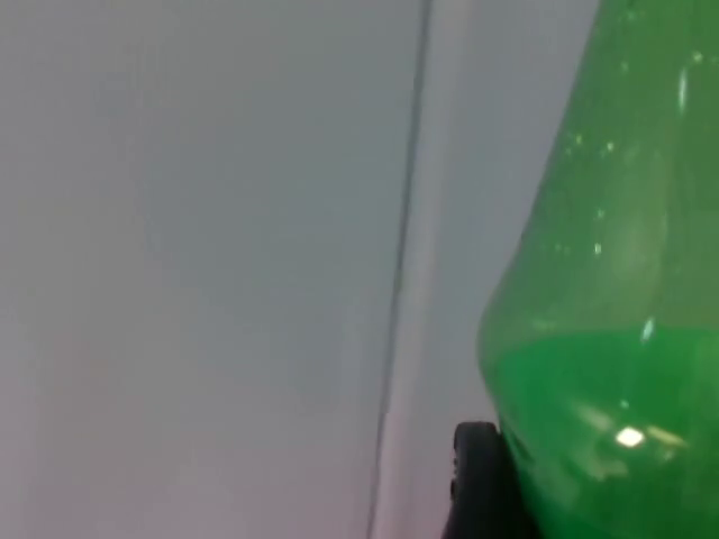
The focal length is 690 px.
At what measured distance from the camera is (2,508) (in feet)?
1.087

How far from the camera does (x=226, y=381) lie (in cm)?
34.5

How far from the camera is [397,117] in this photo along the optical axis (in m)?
0.308

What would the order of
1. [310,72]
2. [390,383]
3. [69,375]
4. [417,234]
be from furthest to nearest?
[390,383] > [417,234] > [69,375] > [310,72]

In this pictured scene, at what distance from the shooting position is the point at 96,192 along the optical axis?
0.904 feet

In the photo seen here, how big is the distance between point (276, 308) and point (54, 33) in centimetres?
15.1

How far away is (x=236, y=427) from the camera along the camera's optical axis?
0.362 meters

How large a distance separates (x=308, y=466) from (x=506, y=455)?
0.307m

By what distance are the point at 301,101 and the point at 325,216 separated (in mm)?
55

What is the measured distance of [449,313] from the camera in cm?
38.5

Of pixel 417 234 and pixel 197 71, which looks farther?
pixel 417 234

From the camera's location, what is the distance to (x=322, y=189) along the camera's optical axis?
31.2 cm

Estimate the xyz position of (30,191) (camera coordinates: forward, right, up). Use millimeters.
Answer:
(266, -127, 35)

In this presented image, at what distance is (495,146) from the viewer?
337 mm

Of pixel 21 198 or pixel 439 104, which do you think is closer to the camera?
pixel 21 198

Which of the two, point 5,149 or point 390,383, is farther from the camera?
point 390,383

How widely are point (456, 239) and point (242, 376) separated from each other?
0.427ft

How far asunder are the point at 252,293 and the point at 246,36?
0.381 ft

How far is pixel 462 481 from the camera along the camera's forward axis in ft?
0.317

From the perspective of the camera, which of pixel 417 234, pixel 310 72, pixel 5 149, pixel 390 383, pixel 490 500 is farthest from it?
pixel 390 383

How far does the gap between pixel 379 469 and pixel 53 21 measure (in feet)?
0.992

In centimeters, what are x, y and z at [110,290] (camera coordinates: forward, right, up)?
(29.8, -10.9, -0.4)

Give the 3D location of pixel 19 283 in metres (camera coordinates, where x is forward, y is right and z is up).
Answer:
(0.281, -0.139, -0.001)
